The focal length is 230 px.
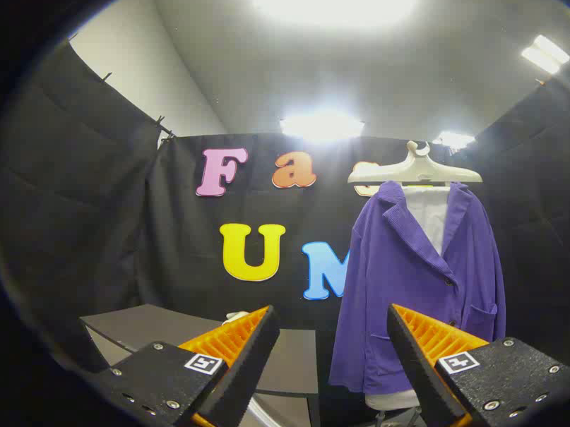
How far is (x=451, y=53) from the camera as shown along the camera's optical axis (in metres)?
1.135

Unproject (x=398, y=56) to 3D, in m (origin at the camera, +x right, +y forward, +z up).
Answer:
(0.903, 1.408, 1.630)

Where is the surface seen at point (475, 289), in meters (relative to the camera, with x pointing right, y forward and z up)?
(0.425, 0.371, -0.209)

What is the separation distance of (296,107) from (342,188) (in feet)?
5.932

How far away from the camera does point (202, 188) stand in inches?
45.89

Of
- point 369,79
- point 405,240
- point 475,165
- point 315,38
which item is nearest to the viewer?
point 405,240

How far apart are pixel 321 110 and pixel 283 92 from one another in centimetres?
54.0

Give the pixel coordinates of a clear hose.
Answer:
[269,421]

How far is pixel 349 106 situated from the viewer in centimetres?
228.3

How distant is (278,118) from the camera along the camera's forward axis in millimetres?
2634

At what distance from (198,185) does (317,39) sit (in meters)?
1.644

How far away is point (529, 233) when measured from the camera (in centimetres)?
50.8

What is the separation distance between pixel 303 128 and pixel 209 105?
1189mm

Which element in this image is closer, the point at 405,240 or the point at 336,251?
the point at 405,240

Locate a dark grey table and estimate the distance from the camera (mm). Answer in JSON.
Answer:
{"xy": [156, 325], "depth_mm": 450}

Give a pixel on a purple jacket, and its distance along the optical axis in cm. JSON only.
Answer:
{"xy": [421, 286], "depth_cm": 41.6}

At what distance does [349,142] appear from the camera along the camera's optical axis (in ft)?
4.056

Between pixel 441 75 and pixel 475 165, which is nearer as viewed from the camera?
pixel 475 165

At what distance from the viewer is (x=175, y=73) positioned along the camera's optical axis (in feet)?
4.951

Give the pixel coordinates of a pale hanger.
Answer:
(414,169)

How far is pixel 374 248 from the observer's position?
1.515 feet
